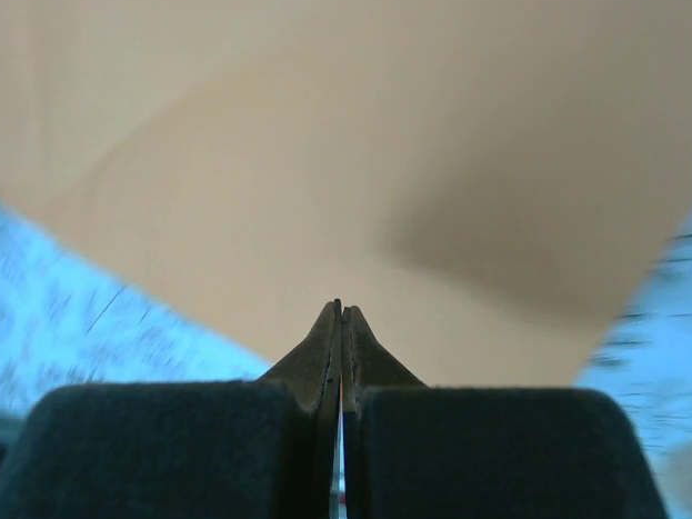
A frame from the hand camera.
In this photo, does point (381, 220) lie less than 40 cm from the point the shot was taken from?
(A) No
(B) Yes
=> B
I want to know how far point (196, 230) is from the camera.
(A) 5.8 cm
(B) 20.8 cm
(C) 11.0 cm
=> B
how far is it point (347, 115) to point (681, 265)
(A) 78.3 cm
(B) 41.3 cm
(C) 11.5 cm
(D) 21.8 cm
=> C
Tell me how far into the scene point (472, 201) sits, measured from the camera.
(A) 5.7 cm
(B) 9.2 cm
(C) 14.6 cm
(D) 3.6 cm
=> C
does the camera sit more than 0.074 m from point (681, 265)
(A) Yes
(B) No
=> A
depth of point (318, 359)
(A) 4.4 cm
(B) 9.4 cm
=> B
